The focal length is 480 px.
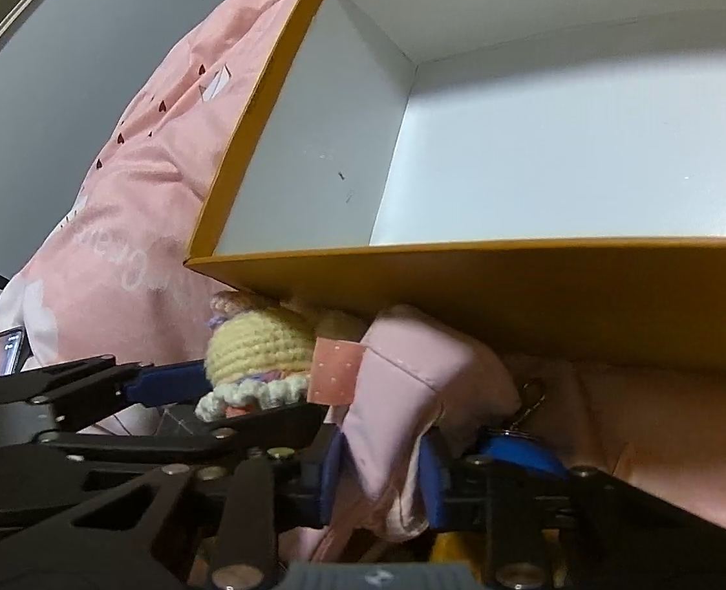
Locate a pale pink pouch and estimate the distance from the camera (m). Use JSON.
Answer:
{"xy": [403, 404], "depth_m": 0.130}

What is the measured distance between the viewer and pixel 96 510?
68 millimetres

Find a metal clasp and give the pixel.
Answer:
(529, 400)

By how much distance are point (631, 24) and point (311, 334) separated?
256 millimetres

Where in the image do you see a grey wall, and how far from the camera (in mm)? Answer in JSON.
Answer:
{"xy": [66, 17], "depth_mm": 1057}

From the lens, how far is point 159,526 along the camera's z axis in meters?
0.06

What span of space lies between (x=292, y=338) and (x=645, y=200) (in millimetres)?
171

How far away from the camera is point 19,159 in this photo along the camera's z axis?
1.04 meters

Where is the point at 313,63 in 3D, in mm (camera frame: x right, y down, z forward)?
(-31, -139, 266)

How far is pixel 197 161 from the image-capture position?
0.947 ft

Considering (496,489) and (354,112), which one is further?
(354,112)

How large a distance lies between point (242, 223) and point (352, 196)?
0.260 feet

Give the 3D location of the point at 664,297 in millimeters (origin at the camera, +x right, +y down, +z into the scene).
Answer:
(78, 0, 108)

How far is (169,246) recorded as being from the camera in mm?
275

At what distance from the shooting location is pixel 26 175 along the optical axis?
3.513ft

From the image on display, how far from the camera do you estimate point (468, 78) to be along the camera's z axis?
297 millimetres

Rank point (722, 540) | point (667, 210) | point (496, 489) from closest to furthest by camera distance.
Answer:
point (722, 540)
point (496, 489)
point (667, 210)

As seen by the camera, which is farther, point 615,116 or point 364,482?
point 615,116

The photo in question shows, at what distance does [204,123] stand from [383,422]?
254 millimetres

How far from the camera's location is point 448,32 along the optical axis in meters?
0.29
